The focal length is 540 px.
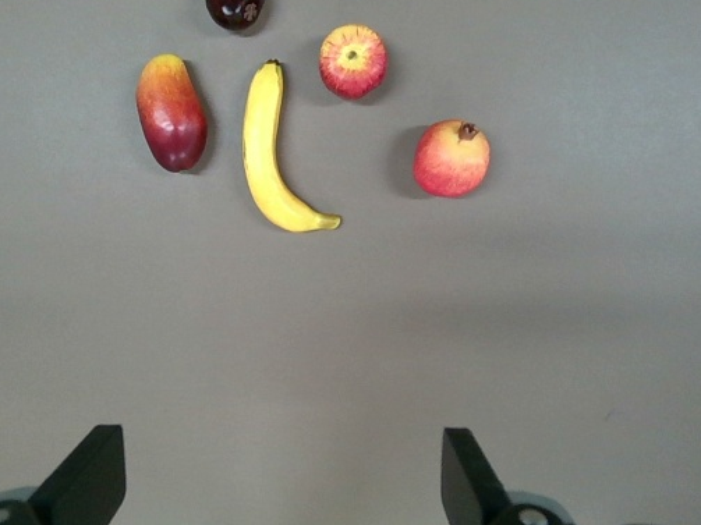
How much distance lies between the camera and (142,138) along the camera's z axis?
0.597 m

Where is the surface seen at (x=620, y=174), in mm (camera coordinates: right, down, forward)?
(298, -97, 612)

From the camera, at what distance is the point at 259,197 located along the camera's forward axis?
57.5 centimetres

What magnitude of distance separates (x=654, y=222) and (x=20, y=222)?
73.0 cm

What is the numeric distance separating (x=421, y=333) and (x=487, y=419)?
5.34 inches

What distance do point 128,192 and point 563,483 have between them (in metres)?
0.632

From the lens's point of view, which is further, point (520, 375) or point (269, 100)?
point (520, 375)

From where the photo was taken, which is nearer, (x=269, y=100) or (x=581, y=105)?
(x=269, y=100)

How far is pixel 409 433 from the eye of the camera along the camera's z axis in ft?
2.194

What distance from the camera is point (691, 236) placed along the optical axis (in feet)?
2.053

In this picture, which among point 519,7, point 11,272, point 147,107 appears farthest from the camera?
point 11,272

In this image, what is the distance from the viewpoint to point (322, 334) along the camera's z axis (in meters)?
0.643

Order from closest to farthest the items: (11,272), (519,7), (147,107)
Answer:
(147,107) < (519,7) < (11,272)

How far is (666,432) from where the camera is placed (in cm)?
67.1

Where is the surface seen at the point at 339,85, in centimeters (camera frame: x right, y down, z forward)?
(-1.2, -17.6, 53.4)

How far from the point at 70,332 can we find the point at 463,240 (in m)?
0.483

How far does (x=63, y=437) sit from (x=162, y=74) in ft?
1.536

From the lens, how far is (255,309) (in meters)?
0.637

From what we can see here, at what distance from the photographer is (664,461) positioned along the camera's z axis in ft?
2.228

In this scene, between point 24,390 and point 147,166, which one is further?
point 24,390

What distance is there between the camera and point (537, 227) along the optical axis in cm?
62.2

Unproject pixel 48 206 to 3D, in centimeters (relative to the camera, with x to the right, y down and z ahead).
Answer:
(-35.5, -6.5, 60.8)

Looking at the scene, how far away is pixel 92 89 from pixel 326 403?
17.94 inches
